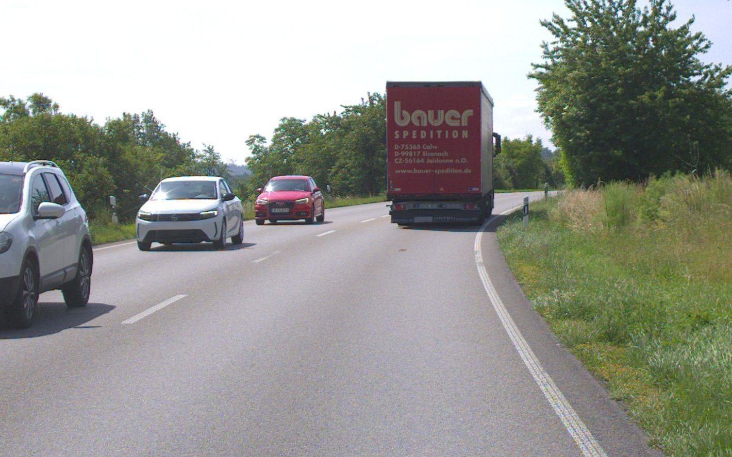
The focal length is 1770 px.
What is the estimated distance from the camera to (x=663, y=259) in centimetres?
2803

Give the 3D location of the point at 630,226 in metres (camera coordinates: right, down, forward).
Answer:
(5.30, -0.05, 35.41)

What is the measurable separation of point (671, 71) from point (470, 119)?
23.7 metres

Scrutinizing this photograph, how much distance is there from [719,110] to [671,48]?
10.1ft

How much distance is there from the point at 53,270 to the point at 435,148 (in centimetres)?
2931

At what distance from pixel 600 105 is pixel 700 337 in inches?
2177

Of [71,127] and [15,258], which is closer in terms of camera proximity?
[15,258]

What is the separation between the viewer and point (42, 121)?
66.0 meters

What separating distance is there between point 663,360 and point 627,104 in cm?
5504

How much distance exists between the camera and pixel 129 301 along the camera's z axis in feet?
68.3

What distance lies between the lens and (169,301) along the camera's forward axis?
20.8m

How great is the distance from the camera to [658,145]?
230 ft

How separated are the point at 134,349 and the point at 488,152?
3162 centimetres

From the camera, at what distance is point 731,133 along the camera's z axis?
6881 cm

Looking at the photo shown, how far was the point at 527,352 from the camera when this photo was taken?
15203 mm

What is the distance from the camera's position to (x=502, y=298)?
2169cm

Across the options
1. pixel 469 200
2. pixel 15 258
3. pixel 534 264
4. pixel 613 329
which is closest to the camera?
pixel 613 329

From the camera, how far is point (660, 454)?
9693 millimetres

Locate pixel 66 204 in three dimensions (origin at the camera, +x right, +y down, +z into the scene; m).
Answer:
(-3.17, -0.25, 18.72)

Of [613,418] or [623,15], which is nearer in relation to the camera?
[613,418]

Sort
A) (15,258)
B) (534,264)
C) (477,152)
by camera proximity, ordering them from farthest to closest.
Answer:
1. (477,152)
2. (534,264)
3. (15,258)

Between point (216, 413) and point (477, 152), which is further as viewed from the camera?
point (477, 152)

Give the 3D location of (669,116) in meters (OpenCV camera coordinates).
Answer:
(11.69, -4.29, 67.90)
